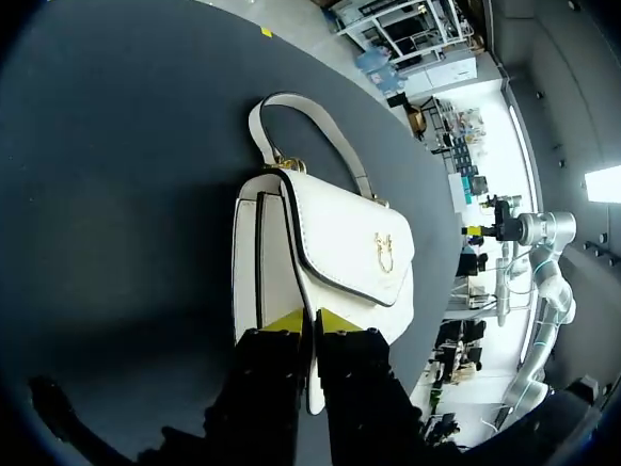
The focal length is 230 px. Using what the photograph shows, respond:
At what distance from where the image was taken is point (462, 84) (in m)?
3.388

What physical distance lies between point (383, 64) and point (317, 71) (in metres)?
3.373

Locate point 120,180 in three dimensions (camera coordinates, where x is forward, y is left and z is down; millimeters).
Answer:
(93, 109, -30)

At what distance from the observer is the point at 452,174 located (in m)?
1.517

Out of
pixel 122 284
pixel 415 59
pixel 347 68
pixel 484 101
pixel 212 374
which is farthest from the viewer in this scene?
pixel 484 101

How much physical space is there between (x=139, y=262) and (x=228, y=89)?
5.95 inches

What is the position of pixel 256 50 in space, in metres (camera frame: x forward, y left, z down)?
(0.179, 0.058, -0.195)

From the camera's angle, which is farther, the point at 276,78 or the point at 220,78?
the point at 276,78

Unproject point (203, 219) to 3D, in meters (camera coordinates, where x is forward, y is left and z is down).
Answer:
(0.135, 0.069, -0.009)

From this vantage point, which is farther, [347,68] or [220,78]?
[347,68]

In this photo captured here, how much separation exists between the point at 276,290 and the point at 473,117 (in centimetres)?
650.3

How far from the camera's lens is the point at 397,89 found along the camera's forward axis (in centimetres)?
307.2

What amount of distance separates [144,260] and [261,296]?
0.075 m

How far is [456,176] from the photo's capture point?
1.516m

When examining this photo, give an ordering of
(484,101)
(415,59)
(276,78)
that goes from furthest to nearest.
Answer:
(484,101)
(415,59)
(276,78)

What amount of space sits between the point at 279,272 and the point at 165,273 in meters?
0.069

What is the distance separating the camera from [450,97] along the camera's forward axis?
409.6cm

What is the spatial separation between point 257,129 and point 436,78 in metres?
5.267

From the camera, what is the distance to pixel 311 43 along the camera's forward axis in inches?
74.33

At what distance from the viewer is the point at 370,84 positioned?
2.964 m

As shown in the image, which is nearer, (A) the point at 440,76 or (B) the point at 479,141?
(A) the point at 440,76

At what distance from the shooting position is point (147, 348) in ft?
0.305

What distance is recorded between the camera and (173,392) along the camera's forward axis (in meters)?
0.096
